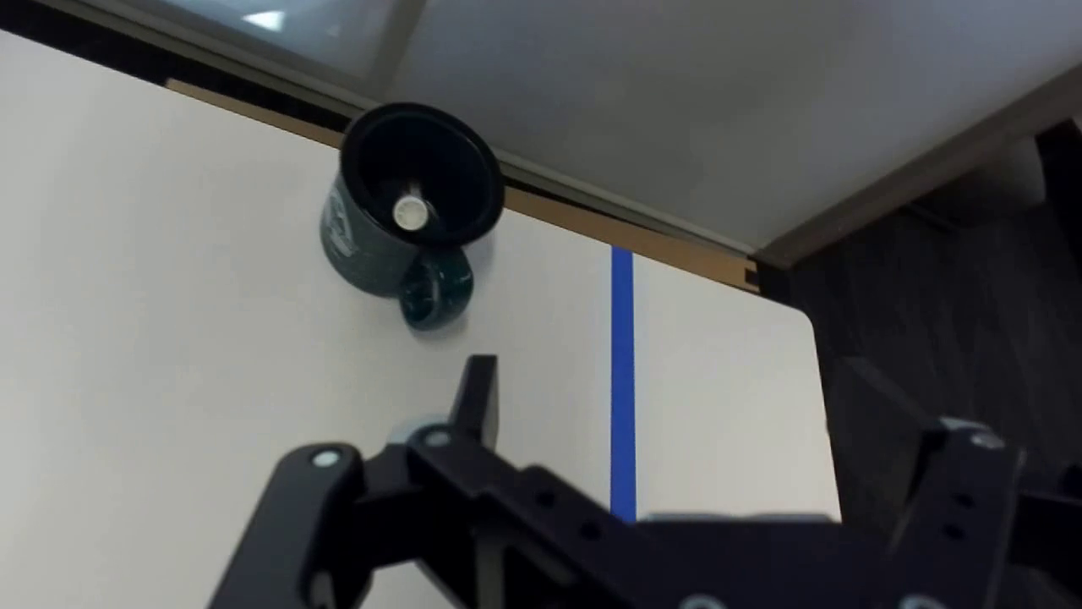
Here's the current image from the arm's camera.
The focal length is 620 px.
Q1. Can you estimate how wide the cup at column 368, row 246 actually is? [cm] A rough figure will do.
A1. 9 centimeters

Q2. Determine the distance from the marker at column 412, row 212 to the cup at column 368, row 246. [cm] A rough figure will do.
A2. 5 centimeters

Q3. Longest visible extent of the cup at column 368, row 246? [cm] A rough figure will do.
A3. 13 centimeters

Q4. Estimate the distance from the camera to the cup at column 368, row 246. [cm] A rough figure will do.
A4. 38 centimeters

